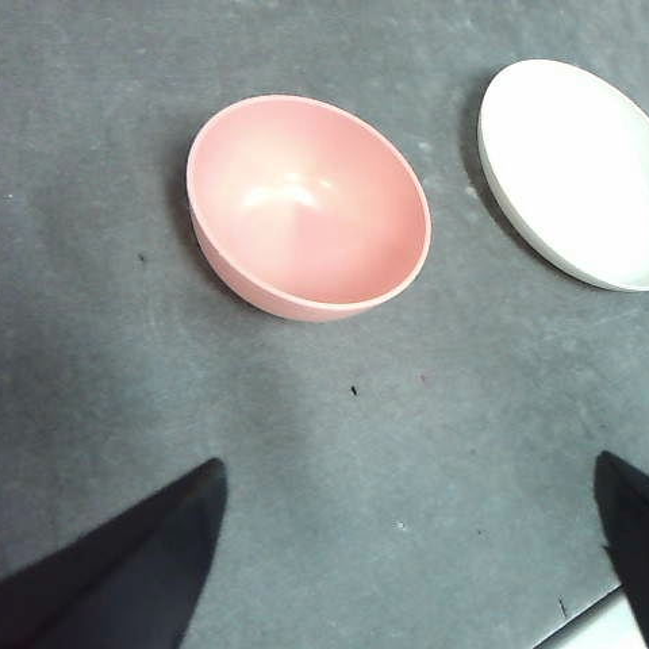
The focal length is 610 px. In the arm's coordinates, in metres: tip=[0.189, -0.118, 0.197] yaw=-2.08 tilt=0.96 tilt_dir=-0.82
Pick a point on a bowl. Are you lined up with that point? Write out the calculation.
Bowl: at (308, 207)
Where the gripper would land if lowered vertically: (253, 590)
Offset right in the image ≈ 0.003 m
Offset up in the image ≈ 0.198 m
Image right, in the arm's axes = (cos(yaw), sin(yaw)) = (cos(-2.08), sin(-2.08)) = (-0.487, -0.873)
Image up, in the arm's axes = (-sin(yaw), cos(yaw)) = (0.873, -0.487)
Move = offset right × image right + offset up × image up = 0.003 × (-0.487, -0.873) + 0.198 × (0.873, -0.487) = (0.171, -0.099) m
Target = tip + move = (0.189, -0.118) + (0.171, -0.099) = (0.360, -0.217) m
Distance to move = √(0.171² + (-0.099)²) = 0.198 m
Lined up (within 0.02 m)? 0.198 ≥ 0.02, so no
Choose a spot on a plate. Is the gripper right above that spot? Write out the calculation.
Plate: at (588, 173)
Where the gripper would land if lowered vertically: (253, 590)
Offset right in the image ≈ 0.221 m
Offset up in the image ≈ 0.311 m
Image right, in the arm's axes = (cos(yaw), sin(yaw)) = (cos(-2.08), sin(-2.08)) = (-0.487, -0.873)
Image up, in the arm's axes = (-sin(yaw), cos(yaw)) = (0.873, -0.487)
Move = offset right × image right + offset up × image up = 0.221 × (-0.487, -0.873) + 0.311 × (0.873, -0.487) = (0.164, -0.344) m
Target = tip + move = (0.189, -0.118) + (0.164, -0.344) = (0.353, -0.462) m
Distance to move = √(0.164² + (-0.344)²) = 0.381 m
Lined up (within 0.02 m)? 0.381 ≥ 0.02, so no
